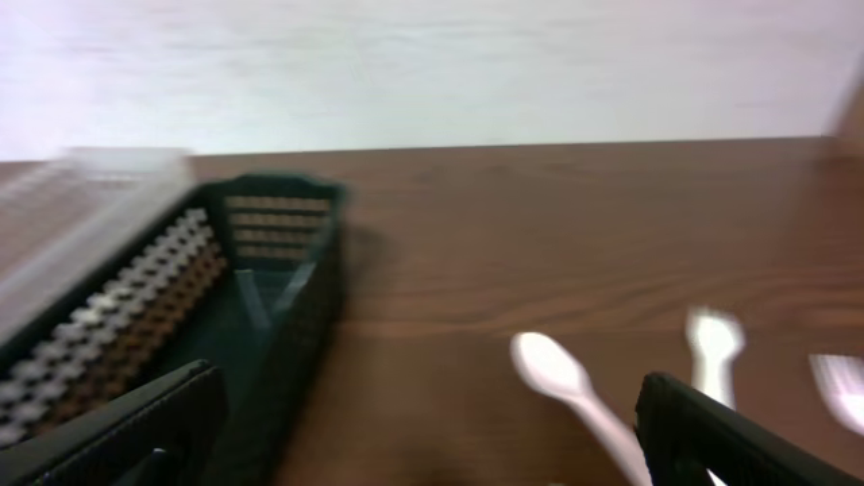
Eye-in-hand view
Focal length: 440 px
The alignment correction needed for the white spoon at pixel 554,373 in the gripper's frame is 8 centimetres to the right and 12 centimetres down.
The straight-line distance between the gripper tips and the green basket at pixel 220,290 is 31 centimetres.
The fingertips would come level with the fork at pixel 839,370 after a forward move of 15 centimetres.
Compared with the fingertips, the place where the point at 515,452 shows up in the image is lower.
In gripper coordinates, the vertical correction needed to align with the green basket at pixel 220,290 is 11 centimetres down.
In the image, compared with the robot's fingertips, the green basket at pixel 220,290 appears higher.
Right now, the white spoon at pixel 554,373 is 20 centimetres from the gripper tips.
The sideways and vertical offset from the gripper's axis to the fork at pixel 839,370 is 26 centimetres to the right and 12 centimetres down.
